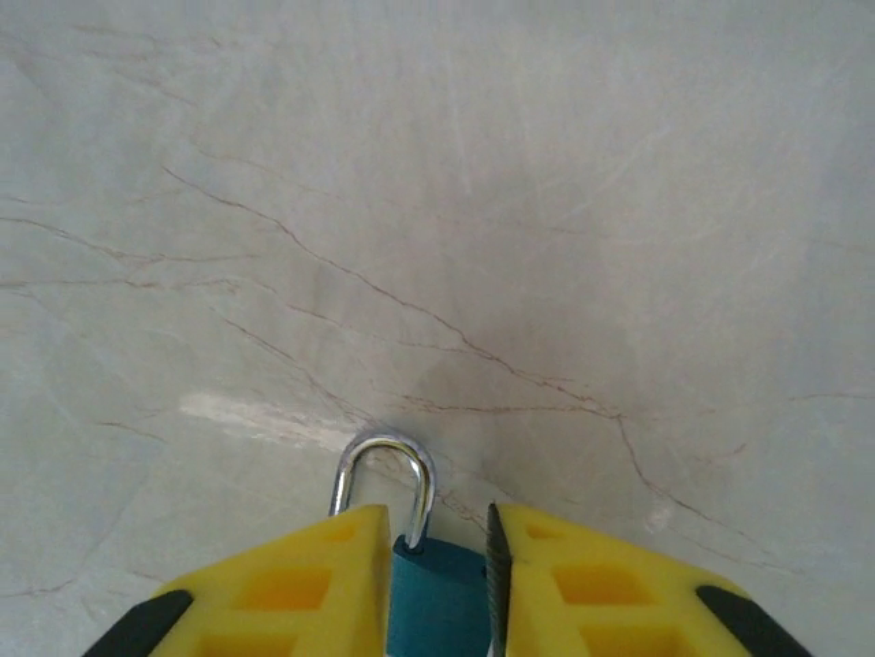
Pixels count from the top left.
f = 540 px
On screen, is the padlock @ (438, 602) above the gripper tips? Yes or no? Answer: No.
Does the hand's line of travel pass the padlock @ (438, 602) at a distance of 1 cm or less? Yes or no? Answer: No.
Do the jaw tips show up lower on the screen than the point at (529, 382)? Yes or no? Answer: Yes.
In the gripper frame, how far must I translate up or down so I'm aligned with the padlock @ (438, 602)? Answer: Down: 2.6 cm.
